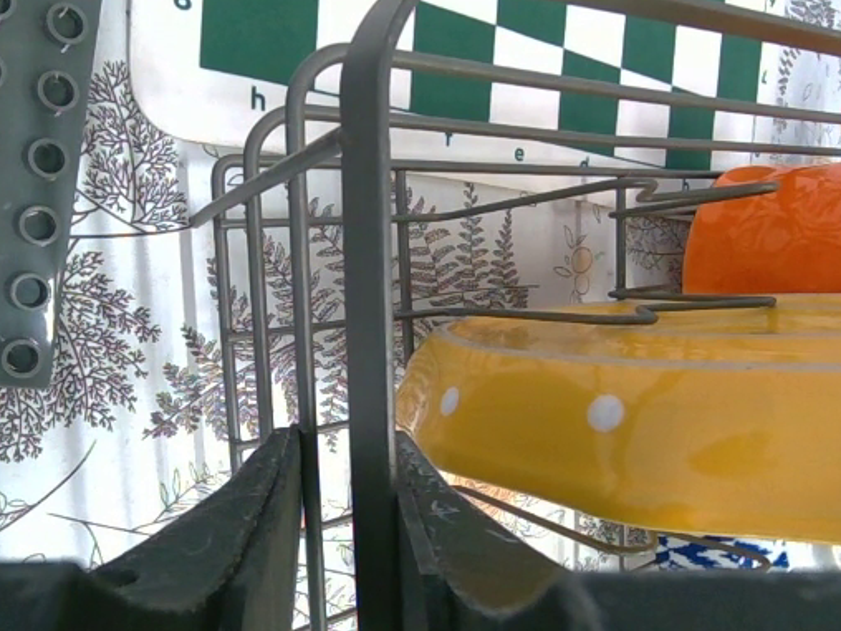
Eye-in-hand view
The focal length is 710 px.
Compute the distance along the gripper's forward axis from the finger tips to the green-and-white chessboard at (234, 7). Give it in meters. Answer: 0.122 m
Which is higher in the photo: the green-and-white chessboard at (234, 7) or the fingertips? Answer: The green-and-white chessboard at (234, 7)
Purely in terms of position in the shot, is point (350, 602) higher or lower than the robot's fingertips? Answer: Lower
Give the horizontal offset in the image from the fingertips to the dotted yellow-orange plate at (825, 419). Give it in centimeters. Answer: Right 7.6 cm
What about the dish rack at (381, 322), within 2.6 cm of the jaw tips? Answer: No
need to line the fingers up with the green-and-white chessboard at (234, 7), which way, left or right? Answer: Left
